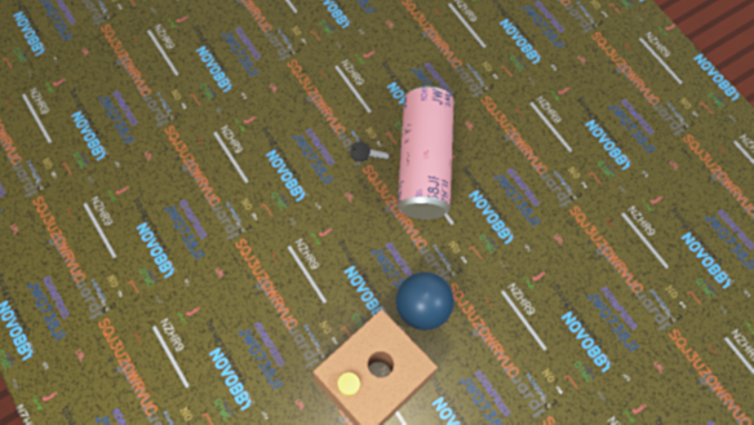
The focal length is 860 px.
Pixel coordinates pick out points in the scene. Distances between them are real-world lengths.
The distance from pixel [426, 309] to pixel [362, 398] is 10.3 cm.
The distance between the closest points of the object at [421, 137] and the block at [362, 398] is 11.3 cm.
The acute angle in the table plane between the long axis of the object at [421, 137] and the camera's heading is 1°.
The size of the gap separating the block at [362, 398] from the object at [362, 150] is 17.8 cm.
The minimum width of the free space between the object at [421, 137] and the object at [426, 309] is 6.7 cm.
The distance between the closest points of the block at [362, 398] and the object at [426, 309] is 1.3 cm.
